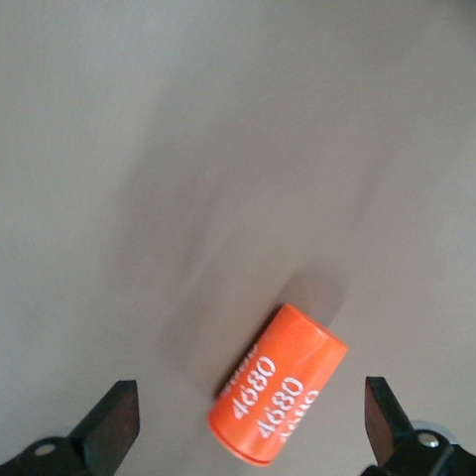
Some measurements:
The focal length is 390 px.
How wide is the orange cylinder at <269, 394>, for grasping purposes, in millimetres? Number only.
46
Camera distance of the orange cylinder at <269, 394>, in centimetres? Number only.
20.8
